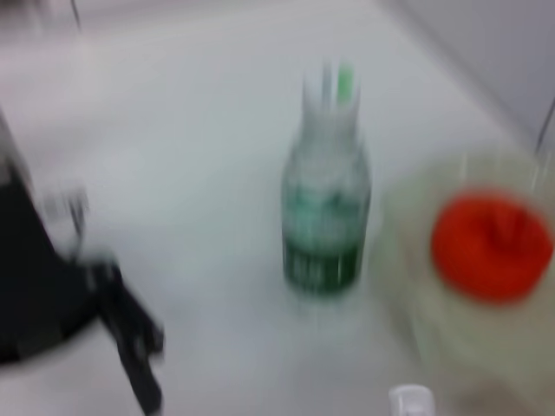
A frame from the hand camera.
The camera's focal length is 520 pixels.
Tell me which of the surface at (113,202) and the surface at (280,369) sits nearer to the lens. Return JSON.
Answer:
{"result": "surface at (280,369)"}
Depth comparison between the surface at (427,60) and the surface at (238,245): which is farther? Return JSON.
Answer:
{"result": "surface at (427,60)"}
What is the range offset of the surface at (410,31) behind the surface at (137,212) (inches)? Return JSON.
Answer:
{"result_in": 6.3}
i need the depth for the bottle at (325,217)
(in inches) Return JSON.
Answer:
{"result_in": 12.9}
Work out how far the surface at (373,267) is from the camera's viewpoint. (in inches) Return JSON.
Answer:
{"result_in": 16.2}
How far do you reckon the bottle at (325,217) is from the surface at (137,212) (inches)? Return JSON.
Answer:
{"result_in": 7.6}
